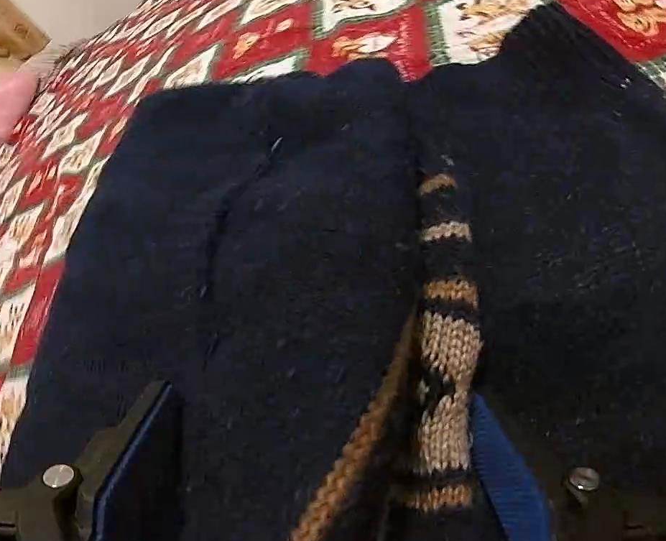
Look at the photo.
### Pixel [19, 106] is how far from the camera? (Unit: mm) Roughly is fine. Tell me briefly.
About 1017mm.

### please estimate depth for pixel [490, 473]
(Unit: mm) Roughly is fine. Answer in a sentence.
Pixel [490, 473] sits about 81mm away.

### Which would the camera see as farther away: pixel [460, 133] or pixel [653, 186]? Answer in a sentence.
That's pixel [460, 133].

